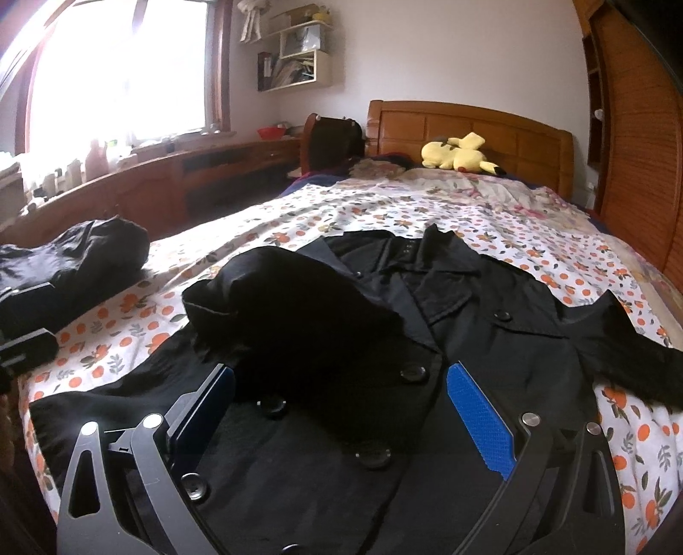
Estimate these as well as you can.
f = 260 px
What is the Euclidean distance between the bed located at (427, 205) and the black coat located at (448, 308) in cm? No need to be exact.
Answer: 59 centimeters.
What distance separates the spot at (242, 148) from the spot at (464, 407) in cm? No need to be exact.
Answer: 162 centimeters.
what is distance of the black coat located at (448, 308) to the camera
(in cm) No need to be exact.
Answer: 31 centimeters.
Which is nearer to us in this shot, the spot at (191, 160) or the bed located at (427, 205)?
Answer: The bed located at (427, 205).
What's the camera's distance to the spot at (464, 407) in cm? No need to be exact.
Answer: 9 centimeters.
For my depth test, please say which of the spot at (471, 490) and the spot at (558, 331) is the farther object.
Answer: The spot at (558, 331).
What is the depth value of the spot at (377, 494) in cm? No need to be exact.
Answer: 13 centimeters.
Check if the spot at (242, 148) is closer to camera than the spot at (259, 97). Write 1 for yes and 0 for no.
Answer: 1
